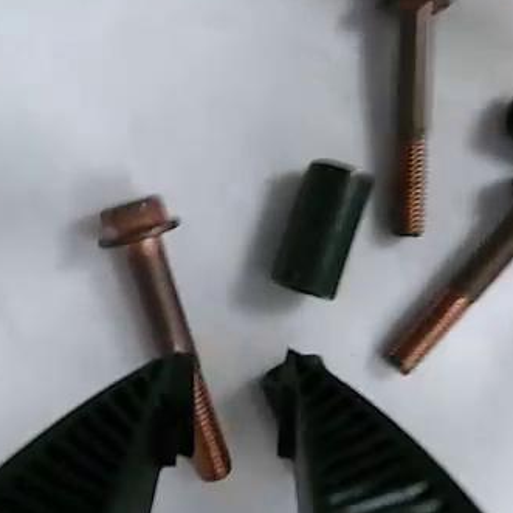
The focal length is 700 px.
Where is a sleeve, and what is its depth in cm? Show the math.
Position in the image: (323, 228)
Edge pixels: (300, 291), (343, 164)
Apparent size = √((343 - 300)² + (291 - 164)²) = 134 px
Actual size ≈ 3.5 cm
Distance = focal length · actual size / apparent size = 700 · 3.5 / 134 = 18.3 cm
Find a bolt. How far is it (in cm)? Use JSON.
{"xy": [165, 329], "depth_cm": 17.3}
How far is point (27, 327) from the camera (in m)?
0.17
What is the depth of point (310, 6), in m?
0.20
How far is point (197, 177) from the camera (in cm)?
18.6
